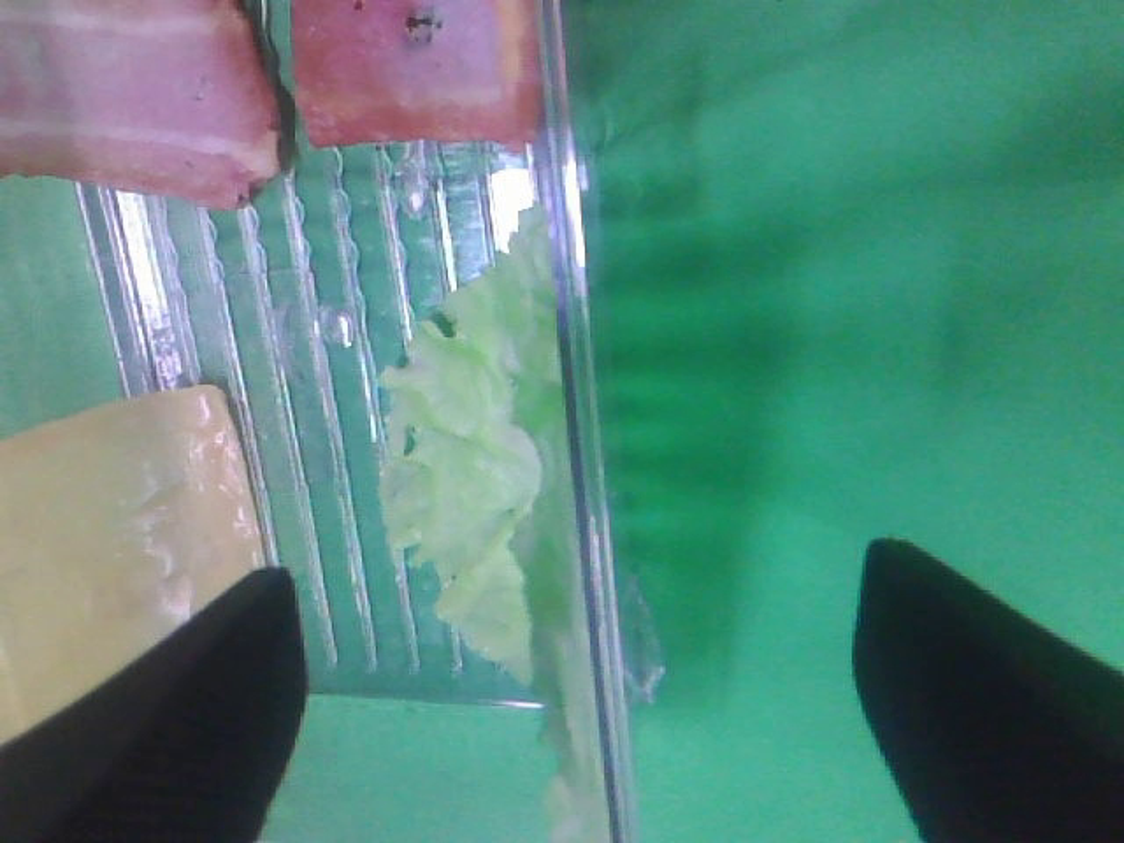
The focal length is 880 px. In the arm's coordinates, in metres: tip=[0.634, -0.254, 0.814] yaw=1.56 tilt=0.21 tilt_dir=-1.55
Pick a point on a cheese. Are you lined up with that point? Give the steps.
Cheese: pixel (127, 501)
Spot straight below the gripper: (623, 422)
Offset right in the image ≈ -0.110 m
Offset up in the image ≈ -0.024 m
Image right, in the arm's axes = (cos(yaw), sin(yaw)) = (cos(1.56), sin(1.56)) = (0.011, 1.000)
Image up, in the arm's axes = (-sin(yaw), cos(yaw)) = (-1.000, 0.011)
Move = offset right · image right + offset up · image up = -0.110 · (0.011, 1.000) + (-0.024) · (-1.000, 0.011) = (0.023, -0.110) m
New position = tip + move = (0.634, -0.254) + (0.023, -0.110) = (0.657, -0.364) m
Length of the move = √(0.023² + (-0.110)²) = 0.112 m
Lined up (within 0.02 m)? 0.112 ≥ 0.02, so no
